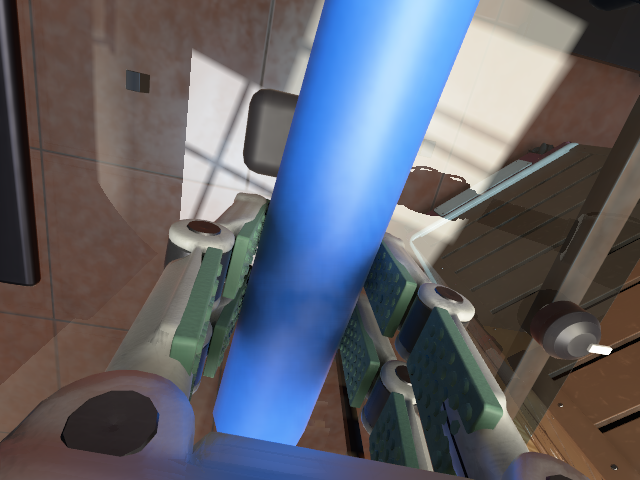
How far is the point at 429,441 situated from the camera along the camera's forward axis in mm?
69

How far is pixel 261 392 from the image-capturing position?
0.126 meters

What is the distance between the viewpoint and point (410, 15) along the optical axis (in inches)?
3.27

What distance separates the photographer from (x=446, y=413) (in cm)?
6.6

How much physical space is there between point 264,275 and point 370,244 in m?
0.038

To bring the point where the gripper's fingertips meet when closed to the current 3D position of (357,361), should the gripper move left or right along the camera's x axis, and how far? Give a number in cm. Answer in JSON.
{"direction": "right", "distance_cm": 1.9}

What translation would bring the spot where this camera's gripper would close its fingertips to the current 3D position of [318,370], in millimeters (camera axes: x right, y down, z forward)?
(5, 32, 1)

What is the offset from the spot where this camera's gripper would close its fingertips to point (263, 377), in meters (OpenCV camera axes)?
(-0.015, 0.033, -0.004)

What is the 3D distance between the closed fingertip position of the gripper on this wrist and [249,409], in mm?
52

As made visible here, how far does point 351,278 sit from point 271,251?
29 mm

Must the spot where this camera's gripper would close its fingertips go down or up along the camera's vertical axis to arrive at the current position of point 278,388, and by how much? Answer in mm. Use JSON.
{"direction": "down", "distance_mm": 37}

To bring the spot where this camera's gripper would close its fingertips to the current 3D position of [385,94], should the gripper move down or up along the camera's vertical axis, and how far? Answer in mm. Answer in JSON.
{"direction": "up", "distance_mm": 57}

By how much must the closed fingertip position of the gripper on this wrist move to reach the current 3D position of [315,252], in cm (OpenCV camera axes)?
(0.4, -1.4, -2.2)

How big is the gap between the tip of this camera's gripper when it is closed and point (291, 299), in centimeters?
1.6

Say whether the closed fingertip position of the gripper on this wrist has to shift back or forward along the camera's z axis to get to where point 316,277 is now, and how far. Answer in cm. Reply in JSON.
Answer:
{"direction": "back", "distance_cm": 2.0}

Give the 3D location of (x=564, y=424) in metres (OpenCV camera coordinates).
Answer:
(0.291, 0.220, 0.397)

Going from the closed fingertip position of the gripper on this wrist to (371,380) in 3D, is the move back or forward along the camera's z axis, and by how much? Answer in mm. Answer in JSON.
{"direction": "back", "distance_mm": 19}

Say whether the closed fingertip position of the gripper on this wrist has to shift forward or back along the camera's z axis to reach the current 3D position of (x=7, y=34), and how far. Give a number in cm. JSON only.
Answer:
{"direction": "forward", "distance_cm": 10.4}

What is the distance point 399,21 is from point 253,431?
0.483ft

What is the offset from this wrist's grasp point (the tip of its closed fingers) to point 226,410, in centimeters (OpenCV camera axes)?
(-3.3, 5.1, 0.9)
